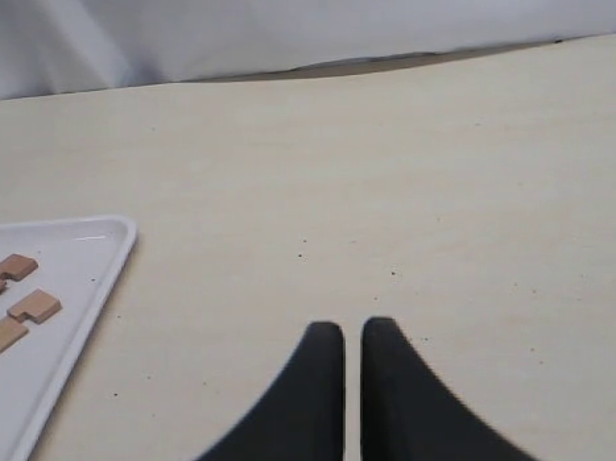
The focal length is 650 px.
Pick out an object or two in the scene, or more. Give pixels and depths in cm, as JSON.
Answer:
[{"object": "tray", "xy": [66, 323], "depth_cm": 40.2}]

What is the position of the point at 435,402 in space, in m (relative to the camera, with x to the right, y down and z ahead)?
(0.017, 0.022, 0.084)

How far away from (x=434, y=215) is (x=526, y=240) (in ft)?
0.211

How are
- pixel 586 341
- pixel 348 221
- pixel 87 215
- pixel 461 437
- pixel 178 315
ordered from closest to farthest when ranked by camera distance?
pixel 461 437, pixel 586 341, pixel 178 315, pixel 348 221, pixel 87 215

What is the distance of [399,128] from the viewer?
0.548 m

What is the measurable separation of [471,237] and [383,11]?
1.017 feet

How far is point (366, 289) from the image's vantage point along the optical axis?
1.279 feet

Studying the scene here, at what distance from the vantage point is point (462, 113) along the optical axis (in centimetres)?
55.3

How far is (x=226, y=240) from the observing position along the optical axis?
17.83 inches

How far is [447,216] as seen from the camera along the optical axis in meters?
0.437

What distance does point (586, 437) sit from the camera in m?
0.291

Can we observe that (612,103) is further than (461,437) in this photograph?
Yes

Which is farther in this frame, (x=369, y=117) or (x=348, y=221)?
(x=369, y=117)

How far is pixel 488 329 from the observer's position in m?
0.350

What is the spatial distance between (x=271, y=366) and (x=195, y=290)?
8.8 centimetres

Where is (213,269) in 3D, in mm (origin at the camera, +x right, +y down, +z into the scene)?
(-62, 25, 428)

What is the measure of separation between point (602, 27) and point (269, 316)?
0.477m

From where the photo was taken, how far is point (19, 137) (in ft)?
2.146
